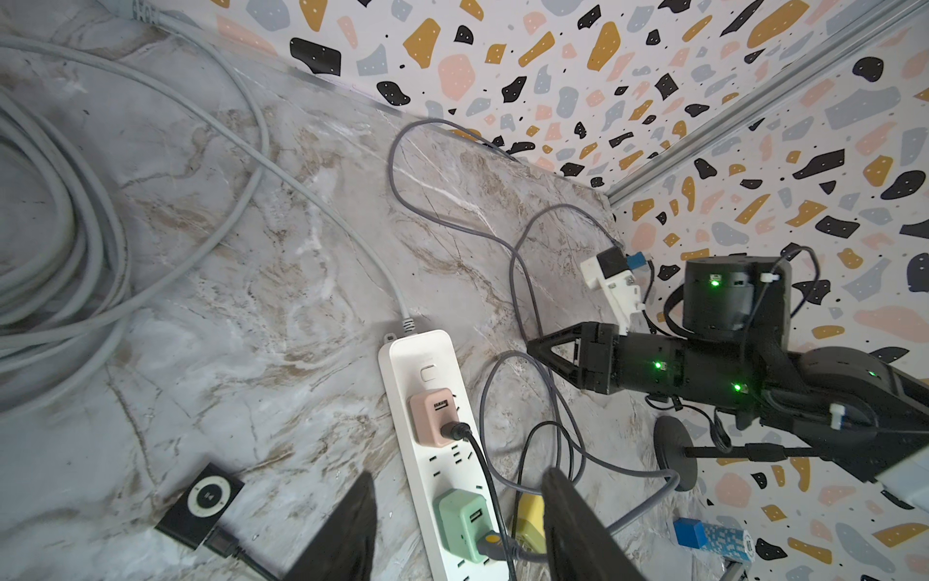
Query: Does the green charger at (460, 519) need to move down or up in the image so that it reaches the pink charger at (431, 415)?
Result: up
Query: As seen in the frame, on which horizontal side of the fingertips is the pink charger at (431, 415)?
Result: left
